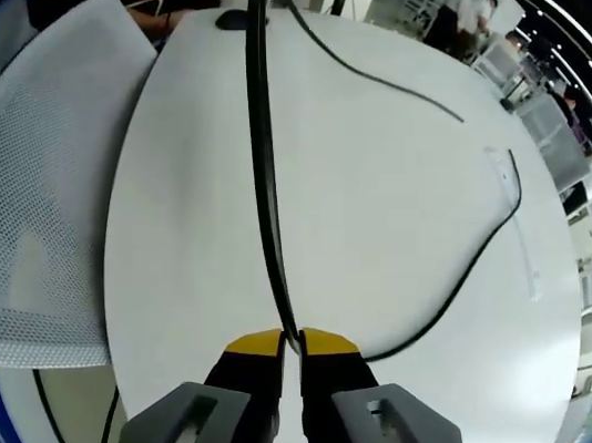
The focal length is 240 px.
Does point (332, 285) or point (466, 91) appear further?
point (466, 91)

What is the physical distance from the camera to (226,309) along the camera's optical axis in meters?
0.162

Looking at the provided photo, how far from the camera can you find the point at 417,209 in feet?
0.763

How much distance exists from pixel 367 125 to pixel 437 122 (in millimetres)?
159

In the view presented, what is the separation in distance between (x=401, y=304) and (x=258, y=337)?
0.494ft

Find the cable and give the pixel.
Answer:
(262,141)

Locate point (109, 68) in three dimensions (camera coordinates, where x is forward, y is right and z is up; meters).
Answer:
(0.183, -0.242, 0.202)

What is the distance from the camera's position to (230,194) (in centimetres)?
19.7

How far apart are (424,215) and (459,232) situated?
0.203ft

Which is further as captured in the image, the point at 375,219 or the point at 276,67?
the point at 276,67

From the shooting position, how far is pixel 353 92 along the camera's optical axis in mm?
288

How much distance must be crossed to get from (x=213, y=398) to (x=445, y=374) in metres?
0.244

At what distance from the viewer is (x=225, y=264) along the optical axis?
0.572 feet

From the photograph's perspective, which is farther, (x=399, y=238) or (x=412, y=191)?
(x=412, y=191)

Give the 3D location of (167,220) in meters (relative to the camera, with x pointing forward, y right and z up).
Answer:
(0.177, -0.107, 0.000)

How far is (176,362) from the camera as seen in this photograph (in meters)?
0.137

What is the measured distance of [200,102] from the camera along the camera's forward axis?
0.760ft

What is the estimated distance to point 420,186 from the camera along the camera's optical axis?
0.809ft
